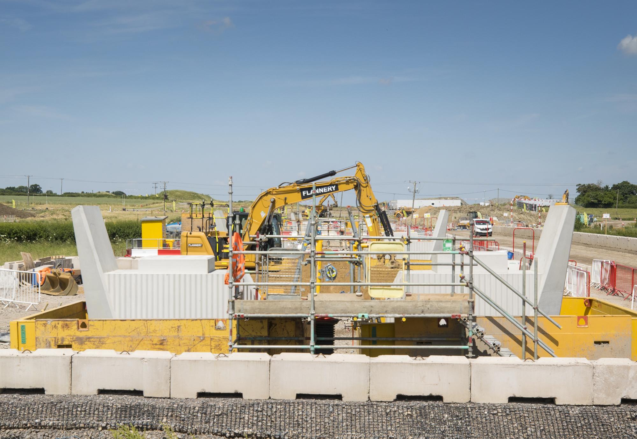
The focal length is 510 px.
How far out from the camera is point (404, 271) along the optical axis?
1038cm

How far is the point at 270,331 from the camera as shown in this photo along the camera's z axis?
9.30 metres

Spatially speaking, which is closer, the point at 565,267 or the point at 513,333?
the point at 513,333

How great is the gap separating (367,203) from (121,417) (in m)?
12.1

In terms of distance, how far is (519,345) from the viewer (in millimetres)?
9477

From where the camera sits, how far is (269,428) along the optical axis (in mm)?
6637

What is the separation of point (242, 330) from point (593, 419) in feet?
18.0

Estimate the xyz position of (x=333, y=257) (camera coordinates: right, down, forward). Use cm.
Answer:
(33, 85, 1133)

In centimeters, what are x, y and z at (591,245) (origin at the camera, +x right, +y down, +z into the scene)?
(2235, 213, 4178)

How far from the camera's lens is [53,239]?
144ft

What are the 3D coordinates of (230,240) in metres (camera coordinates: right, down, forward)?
(-1.36, 0.33, 7.88)

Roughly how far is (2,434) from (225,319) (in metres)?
3.82

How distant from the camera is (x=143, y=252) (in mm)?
27062

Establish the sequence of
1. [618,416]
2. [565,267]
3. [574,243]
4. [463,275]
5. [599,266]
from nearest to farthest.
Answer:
[618,416] → [463,275] → [565,267] → [599,266] → [574,243]

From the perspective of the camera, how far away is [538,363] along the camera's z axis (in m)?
6.78

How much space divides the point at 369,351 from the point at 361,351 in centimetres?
43

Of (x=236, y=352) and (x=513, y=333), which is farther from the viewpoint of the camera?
(x=513, y=333)

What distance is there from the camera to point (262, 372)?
686 cm

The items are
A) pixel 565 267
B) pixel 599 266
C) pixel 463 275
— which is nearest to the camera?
pixel 463 275

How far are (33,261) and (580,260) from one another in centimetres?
3251

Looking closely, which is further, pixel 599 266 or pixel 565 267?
pixel 599 266

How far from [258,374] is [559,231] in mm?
7597

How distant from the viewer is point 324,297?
28.1ft
